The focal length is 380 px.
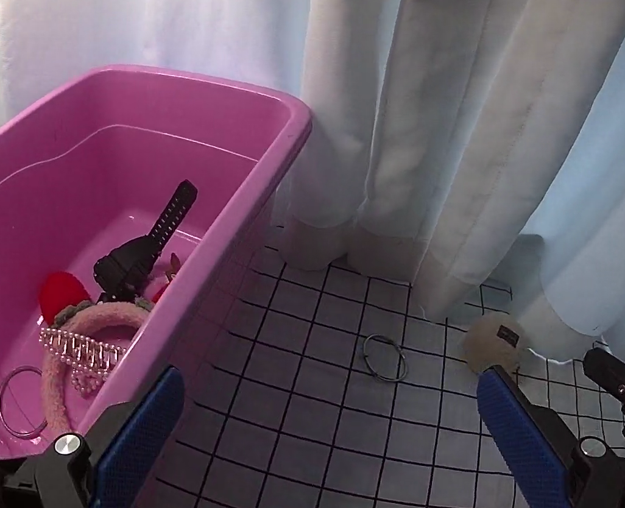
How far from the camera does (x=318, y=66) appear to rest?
251 millimetres

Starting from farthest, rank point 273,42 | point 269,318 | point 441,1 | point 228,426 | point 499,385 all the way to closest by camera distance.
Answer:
point 269,318 > point 228,426 > point 273,42 > point 441,1 > point 499,385

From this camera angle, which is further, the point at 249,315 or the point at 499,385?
the point at 249,315

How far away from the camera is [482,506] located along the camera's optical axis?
26.1 cm

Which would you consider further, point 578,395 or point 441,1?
point 578,395

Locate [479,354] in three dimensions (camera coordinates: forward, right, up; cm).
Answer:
(34.0, 16.7, -10.1)

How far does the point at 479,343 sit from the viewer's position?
0.344 meters

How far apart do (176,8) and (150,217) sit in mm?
243

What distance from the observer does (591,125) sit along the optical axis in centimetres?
26.0

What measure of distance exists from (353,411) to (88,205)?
1.150 ft

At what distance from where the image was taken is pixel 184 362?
220mm

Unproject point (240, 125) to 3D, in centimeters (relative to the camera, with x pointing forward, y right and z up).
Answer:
(31.2, -6.3, 11.3)

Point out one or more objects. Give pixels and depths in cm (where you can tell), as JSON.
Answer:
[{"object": "thin metal ring", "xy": [384, 357]}, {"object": "fuzzy pink headband", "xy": [54, 379], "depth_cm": 26.7}, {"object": "beige fluffy pom-pom", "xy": [493, 340], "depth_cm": 33.8}, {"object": "silver bangle", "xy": [21, 404]}, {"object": "black watch", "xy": [149, 246], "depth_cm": 33.5}]

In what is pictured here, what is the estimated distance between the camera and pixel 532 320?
364 mm

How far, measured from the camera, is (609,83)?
0.738 feet

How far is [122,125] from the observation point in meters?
0.344

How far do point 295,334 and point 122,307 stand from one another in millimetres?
168

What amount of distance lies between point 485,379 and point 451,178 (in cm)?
23.4
